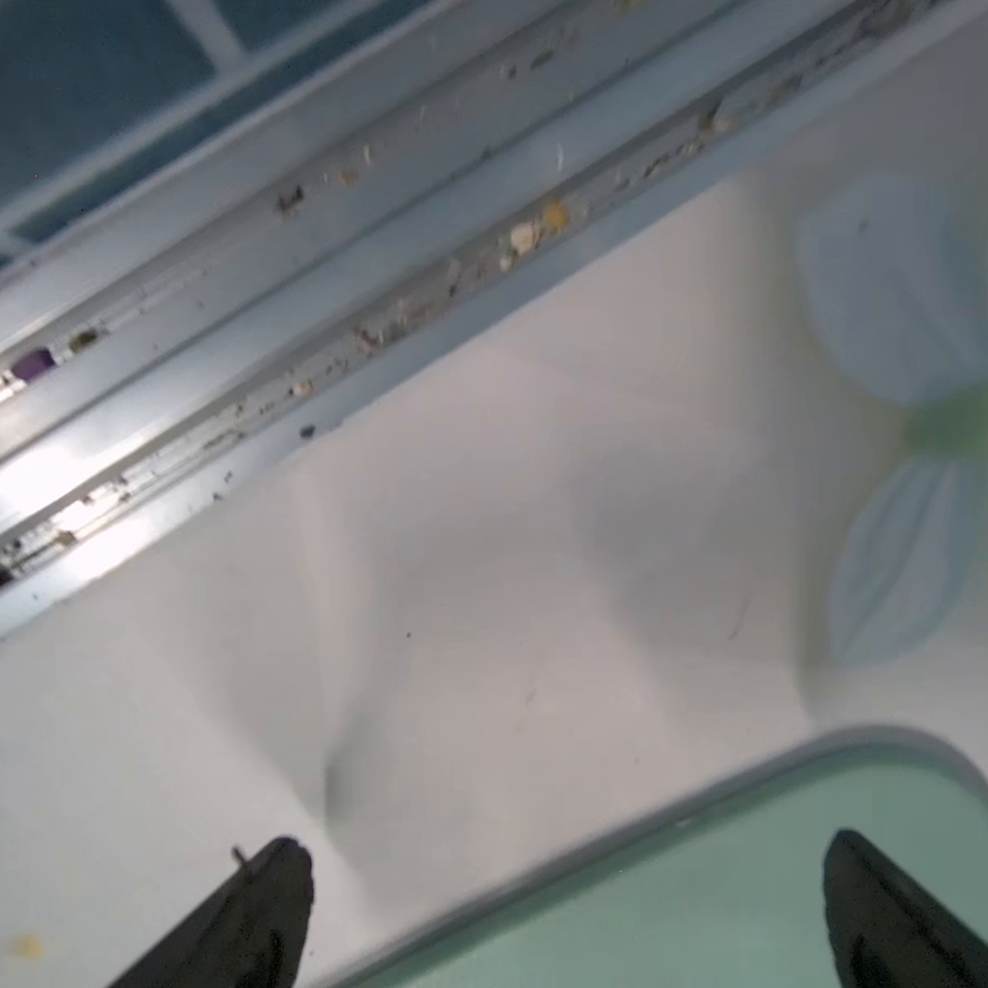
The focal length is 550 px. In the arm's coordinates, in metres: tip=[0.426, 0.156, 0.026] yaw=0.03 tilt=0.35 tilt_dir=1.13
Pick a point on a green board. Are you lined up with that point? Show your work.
Green board: pixel (694, 903)
Spot straight below the gripper: (559, 756)
Error right in the picture ≈ 0.030 m
Error up in the picture ≈ -0.035 m
Picture right, in the arm's axes = (cos(yaw), sin(yaw)) = (cos(0.03), sin(0.03)) = (1.000, 0.030)
Picture up, in the arm's axes = (-sin(yaw), cos(yaw)) = (-0.030, 1.000)
Move = error right × picture right + error up × picture up = 0.030 × (1.000, 0.030) + (-0.035) × (-0.030, 1.000) = (0.031, -0.034) m
New position = tip + move = (0.426, 0.156) + (0.031, -0.034) = (0.457, 0.122) m
Distance to move = √(0.031² + (-0.034)²) = 0.046 m
Lined up (within 0.02 m)? 0.046 ≥ 0.02, so no
